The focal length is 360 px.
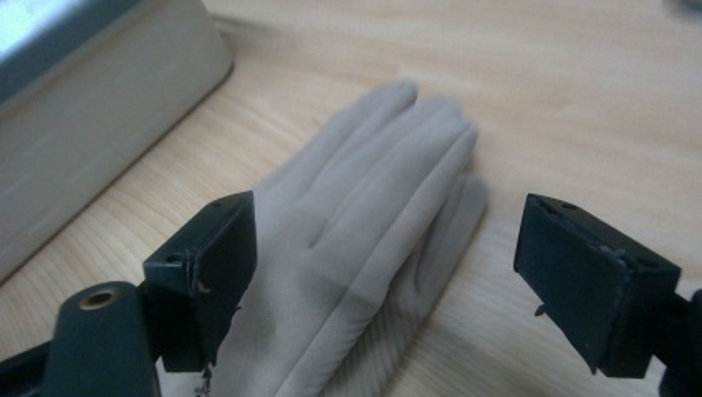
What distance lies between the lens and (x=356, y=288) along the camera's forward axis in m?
0.113

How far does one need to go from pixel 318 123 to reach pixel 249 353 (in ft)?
0.475

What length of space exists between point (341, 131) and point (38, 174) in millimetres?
177

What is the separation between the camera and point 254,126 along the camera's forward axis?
236mm

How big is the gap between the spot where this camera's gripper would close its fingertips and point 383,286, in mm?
22

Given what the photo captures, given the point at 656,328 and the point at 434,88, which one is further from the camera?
the point at 434,88

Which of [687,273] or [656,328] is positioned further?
[687,273]

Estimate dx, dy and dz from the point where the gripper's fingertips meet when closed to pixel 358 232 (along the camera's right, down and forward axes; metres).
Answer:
(-0.006, 0.006, 0.024)

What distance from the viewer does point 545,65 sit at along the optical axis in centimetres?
19.8

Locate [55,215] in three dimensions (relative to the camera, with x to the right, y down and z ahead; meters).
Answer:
(-0.182, 0.011, 0.221)

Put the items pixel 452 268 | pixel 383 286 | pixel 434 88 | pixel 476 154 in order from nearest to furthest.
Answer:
pixel 383 286, pixel 452 268, pixel 476 154, pixel 434 88

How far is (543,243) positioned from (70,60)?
239 millimetres

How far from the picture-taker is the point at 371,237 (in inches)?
4.92

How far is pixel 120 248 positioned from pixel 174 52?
0.130 metres

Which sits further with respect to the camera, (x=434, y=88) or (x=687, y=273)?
(x=434, y=88)

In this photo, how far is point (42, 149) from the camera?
0.201 metres

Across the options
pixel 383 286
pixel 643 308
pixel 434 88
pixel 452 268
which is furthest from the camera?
pixel 434 88

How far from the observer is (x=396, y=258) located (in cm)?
11.8

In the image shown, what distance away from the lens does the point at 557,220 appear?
81 mm

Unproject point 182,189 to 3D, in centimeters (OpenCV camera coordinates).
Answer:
(-10.3, -0.5, 22.0)

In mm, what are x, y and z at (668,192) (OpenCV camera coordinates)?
(126, -2, 142)

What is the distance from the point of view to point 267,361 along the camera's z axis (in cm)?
10.7

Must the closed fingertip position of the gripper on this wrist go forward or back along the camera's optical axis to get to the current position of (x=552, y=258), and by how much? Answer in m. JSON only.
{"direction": "back", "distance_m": 0.030}

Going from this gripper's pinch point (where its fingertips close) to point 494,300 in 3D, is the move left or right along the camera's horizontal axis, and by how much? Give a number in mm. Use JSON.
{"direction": "right", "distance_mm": 46}

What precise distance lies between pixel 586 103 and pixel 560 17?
0.246ft

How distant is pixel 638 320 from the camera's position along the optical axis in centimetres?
6.4

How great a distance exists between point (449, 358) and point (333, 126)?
4.74 inches
